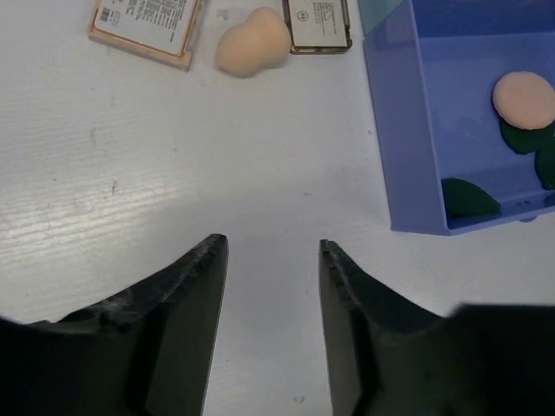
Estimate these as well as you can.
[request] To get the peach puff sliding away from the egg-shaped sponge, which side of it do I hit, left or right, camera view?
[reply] Left.
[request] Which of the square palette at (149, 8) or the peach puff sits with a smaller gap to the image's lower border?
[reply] The peach puff.
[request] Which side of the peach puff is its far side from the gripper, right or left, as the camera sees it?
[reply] Right.
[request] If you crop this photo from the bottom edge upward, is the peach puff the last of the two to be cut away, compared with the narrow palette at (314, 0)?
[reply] No.
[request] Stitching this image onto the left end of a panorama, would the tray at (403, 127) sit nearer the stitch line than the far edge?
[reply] Yes.
